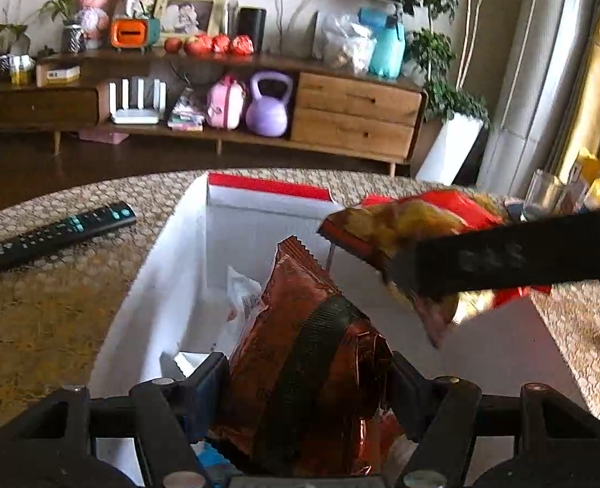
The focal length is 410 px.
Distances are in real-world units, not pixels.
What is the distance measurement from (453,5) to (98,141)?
5.532 ft

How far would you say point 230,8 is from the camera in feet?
5.28

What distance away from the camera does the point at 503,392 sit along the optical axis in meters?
0.22

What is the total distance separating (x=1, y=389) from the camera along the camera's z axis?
22.0cm

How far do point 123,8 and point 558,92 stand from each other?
1.87 metres

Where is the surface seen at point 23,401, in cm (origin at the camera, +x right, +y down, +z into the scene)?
(-18.8, 10.3, 21.8)

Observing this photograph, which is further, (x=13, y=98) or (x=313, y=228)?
(x=13, y=98)

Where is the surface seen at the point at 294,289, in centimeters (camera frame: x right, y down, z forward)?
(-0.2, 1.5, 13.9)

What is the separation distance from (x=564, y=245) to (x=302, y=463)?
0.10 m

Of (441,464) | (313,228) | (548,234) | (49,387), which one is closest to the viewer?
(441,464)

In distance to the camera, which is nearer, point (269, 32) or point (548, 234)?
point (548, 234)

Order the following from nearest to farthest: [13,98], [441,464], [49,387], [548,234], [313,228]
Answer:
1. [441,464]
2. [548,234]
3. [49,387]
4. [313,228]
5. [13,98]

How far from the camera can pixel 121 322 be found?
6.26 inches

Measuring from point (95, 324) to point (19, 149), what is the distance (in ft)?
6.16

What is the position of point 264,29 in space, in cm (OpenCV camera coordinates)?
(-16.4, -97.3, 168.4)

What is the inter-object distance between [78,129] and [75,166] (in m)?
0.18

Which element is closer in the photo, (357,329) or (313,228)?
(357,329)

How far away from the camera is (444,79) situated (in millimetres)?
1599

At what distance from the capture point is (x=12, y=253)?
31.7cm

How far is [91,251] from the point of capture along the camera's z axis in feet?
1.19

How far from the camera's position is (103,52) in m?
1.48

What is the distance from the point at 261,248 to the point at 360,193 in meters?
0.27

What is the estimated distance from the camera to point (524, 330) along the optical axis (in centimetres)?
21.1
